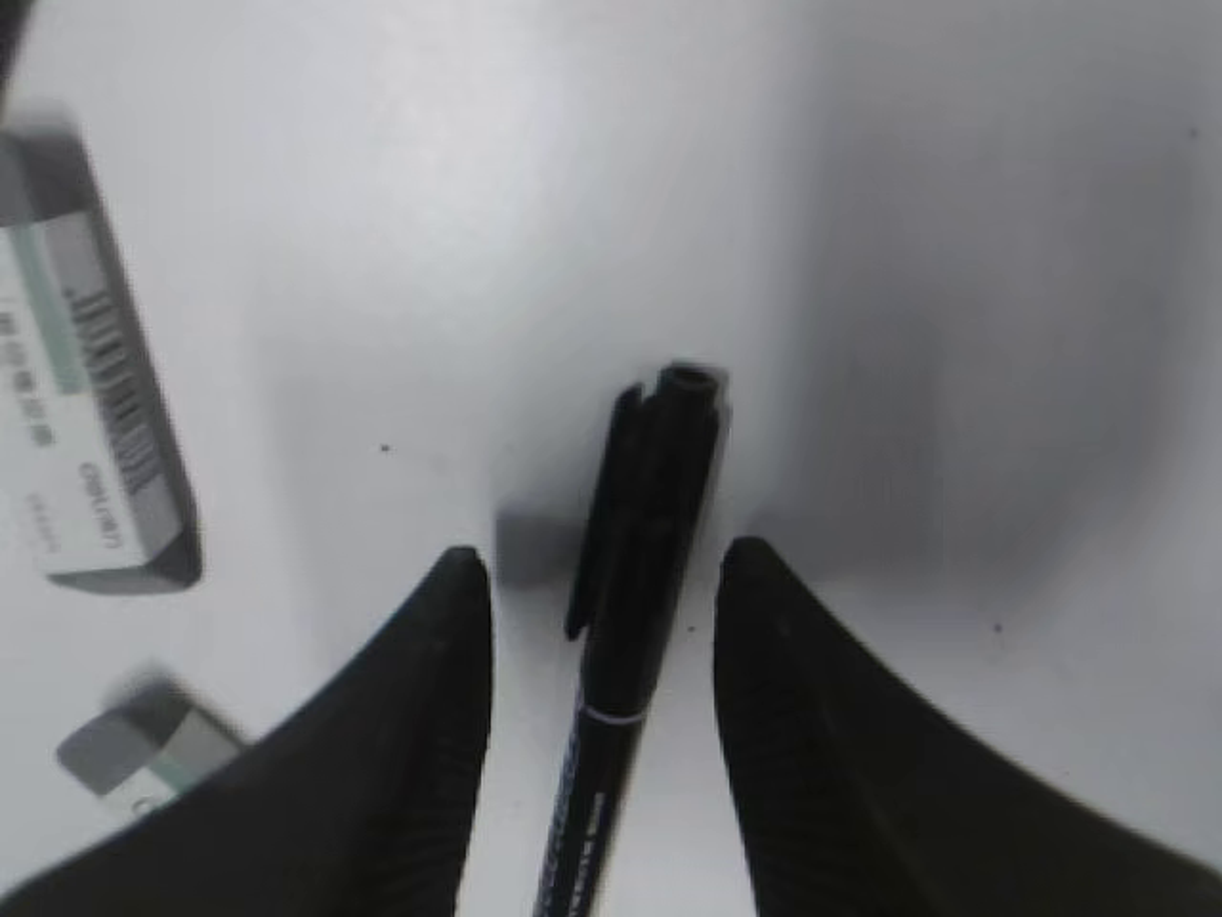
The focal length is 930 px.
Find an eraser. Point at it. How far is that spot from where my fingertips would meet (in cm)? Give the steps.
Where the fingertips would meet: pixel (605, 621), depth ≈ 12.1 cm
Eraser: pixel (86, 363), depth ≈ 10.5 cm
Forward = object depth - fingertip depth = 10.5 - 12.1 = -1.6 cm
Right of the fingertips ≈ -5.7 cm
Down from the fingertips ≈ -3.2 cm
Total distance = sqrt(forward^2 + right^2 + down^2) = sqrt((-1.6)^2 + (-5.7)^2 + (-3.2)^2) = 6.7 cm
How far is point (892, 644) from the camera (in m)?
0.128
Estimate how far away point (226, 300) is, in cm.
11.2
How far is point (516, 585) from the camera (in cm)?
12.6
